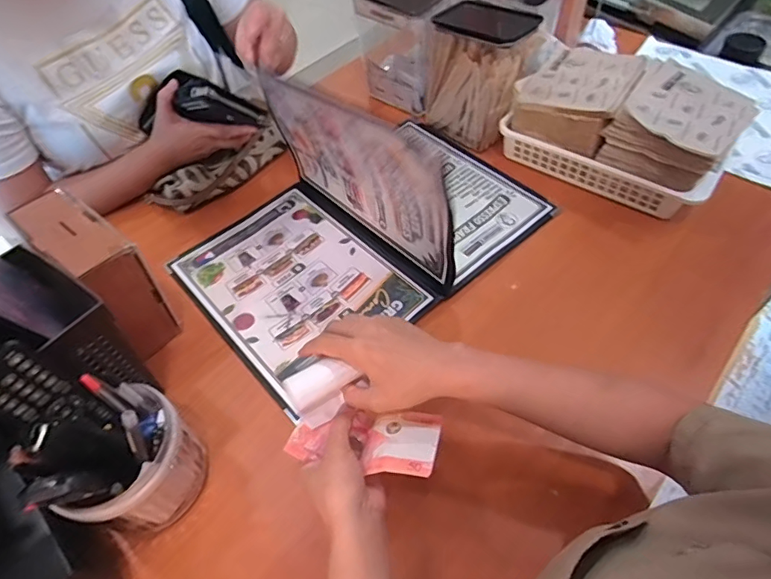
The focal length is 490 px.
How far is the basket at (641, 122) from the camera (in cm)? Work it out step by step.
Endpoints: (517, 81), (724, 165)
Physical size ≈ 31.9 cm
Size in the image = √((724 - 517)² + (165 - 81)²) = 223 px
Distance = focal length × physical size / size in the image = 490 × 31.9 / 223 = 70.1 cm
